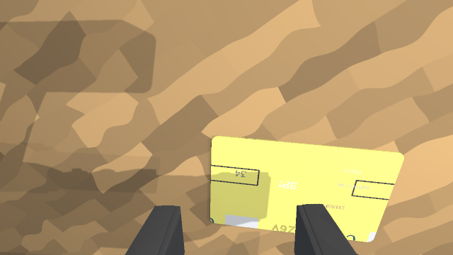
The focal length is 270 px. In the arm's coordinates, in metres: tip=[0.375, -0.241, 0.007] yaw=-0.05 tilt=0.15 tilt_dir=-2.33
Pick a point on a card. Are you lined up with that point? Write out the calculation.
Card: at (299, 176)
Going straight down, the gripper lands at: (244, 175)
Offset right in the image ~ 0.027 m
Offset up in the image ~ 0.000 m
Image right, in the arm's axes = (cos(yaw), sin(yaw)) = (cos(-0.05), sin(-0.05)) = (0.999, -0.050)
Image up, in the arm's axes = (-sin(yaw), cos(yaw)) = (0.050, 0.999)
Move = offset right * image right + offset up * image up = 0.027 * (0.999, -0.050) + 0.000 * (0.050, 0.999) = (0.027, -0.001) m
Goal = tip + move = (0.375, -0.241) + (0.027, -0.001) = (0.402, -0.242) m
Distance to move = sqrt(0.027**2 + (-0.001)**2) = 0.027 m
Lined up (within 0.02 m)? 0.027 >= 0.02, so no
